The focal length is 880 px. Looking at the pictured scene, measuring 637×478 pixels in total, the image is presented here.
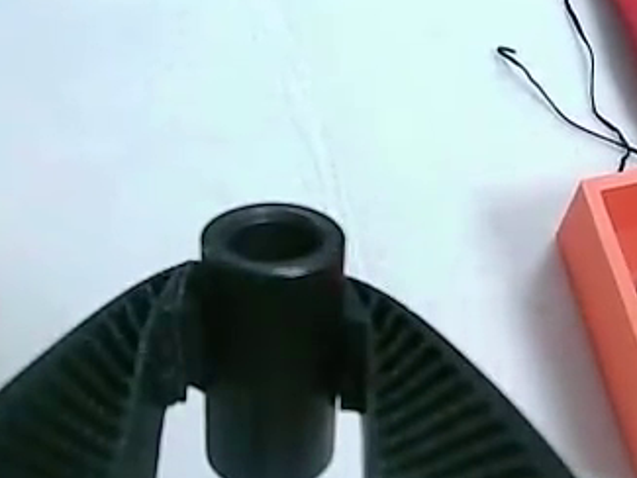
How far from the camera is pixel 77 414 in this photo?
10.2 centimetres

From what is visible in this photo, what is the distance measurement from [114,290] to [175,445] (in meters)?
0.07

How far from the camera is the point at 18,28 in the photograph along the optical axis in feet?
1.31

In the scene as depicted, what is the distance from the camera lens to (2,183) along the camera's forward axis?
1.222 ft

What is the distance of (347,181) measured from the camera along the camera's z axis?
358 mm

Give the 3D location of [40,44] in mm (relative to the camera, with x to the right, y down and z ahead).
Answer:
(-127, -89, 396)

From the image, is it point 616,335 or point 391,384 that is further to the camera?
point 616,335

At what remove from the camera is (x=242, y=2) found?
0.39m

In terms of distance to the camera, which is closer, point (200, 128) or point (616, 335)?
point (616, 335)

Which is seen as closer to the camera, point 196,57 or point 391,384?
point 391,384

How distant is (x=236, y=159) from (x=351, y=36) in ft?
0.25

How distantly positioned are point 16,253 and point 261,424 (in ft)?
0.83

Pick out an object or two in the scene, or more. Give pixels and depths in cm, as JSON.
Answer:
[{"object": "upright black sleeve", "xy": [271, 386], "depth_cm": 13.2}]

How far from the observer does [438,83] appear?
371mm

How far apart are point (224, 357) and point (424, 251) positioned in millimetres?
221

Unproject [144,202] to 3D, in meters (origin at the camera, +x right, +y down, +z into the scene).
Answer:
(-0.072, -0.015, 0.363)

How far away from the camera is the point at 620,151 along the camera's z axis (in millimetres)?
352

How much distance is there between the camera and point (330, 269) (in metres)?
0.13
